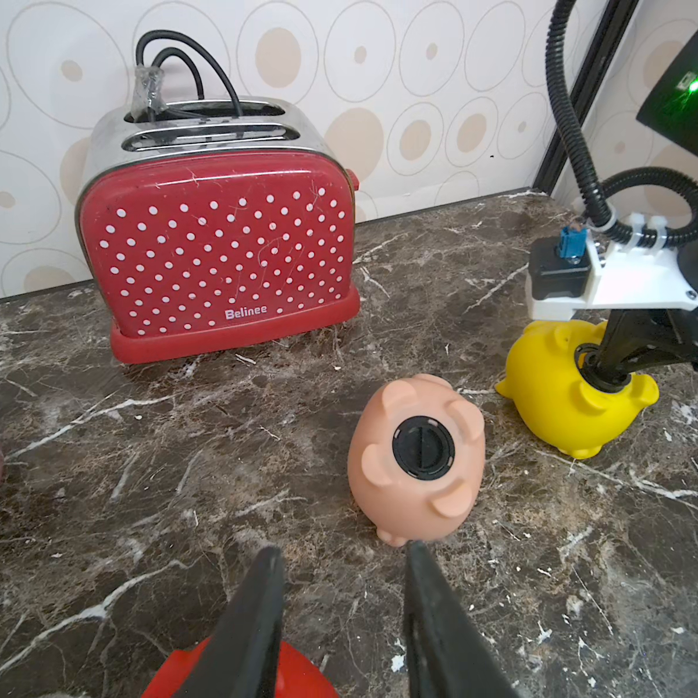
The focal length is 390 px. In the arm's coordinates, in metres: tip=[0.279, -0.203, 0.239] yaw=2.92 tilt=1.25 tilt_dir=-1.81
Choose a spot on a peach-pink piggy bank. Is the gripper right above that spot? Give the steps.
Peach-pink piggy bank: at (418, 444)
Spot straight below the gripper: (318, 690)
Offset right in the image ≈ 0.063 m
Offset up in the image ≈ 0.120 m
Image right, in the arm's axes = (cos(yaw), sin(yaw)) = (cos(2.92), sin(2.92)) = (-0.976, 0.220)
Image up, in the arm's axes = (-sin(yaw), cos(yaw)) = (-0.220, -0.976)
Move = offset right × image right + offset up × image up = 0.063 × (-0.976, 0.220) + 0.120 × (-0.220, -0.976) = (-0.088, -0.103) m
Target = tip + move = (0.279, -0.203) + (-0.088, -0.103) = (0.191, -0.306) m
Distance to move = √((-0.088)² + (-0.103)²) = 0.135 m
Lined up (within 0.02 m)? 0.135 ≥ 0.02, so no
